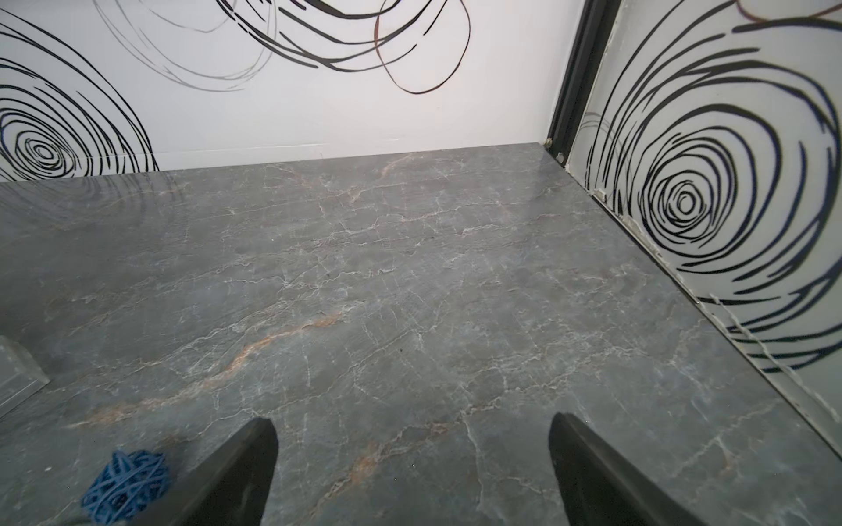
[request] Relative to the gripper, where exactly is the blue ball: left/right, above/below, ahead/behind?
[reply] Left by 5.3 inches, down by 2.4 inches, forward by 0.7 inches.
